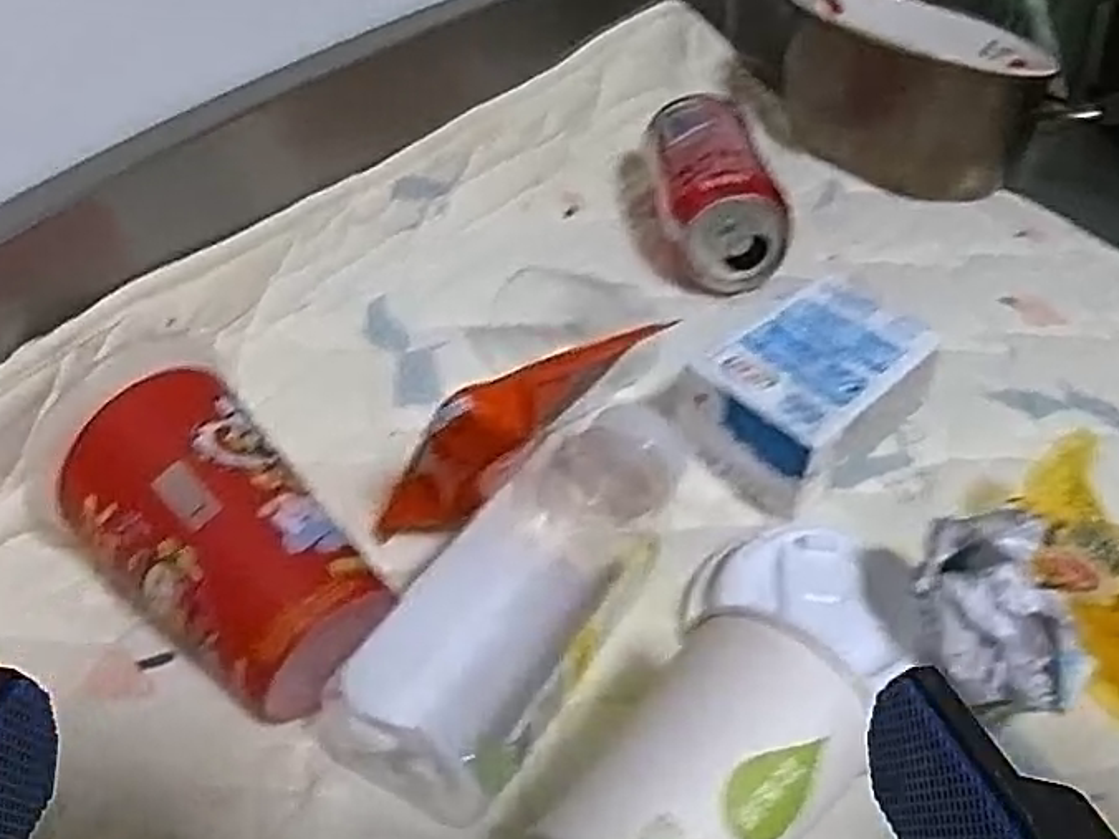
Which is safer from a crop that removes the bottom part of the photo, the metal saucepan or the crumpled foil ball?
The metal saucepan
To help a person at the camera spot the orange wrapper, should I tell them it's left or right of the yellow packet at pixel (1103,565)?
Left
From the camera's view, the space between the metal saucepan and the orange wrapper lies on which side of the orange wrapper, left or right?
Right
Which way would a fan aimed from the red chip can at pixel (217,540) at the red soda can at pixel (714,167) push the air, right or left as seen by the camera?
Right
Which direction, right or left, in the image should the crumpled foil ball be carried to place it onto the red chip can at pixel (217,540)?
Left
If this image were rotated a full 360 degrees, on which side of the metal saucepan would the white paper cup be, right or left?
Left
